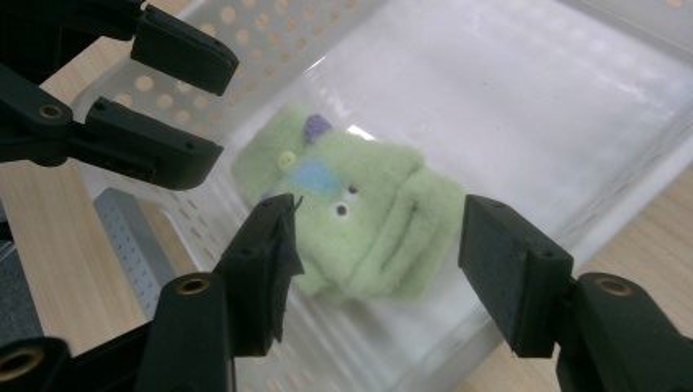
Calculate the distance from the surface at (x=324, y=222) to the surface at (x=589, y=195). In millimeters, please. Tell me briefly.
Approximately 136 mm.
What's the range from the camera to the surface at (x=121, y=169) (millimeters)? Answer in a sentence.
It's roughly 96 mm from the lens.
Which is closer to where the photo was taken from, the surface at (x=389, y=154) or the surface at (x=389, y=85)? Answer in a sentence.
The surface at (x=389, y=154) is closer.
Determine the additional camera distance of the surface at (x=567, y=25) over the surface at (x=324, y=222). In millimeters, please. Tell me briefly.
Around 51 mm, I think.
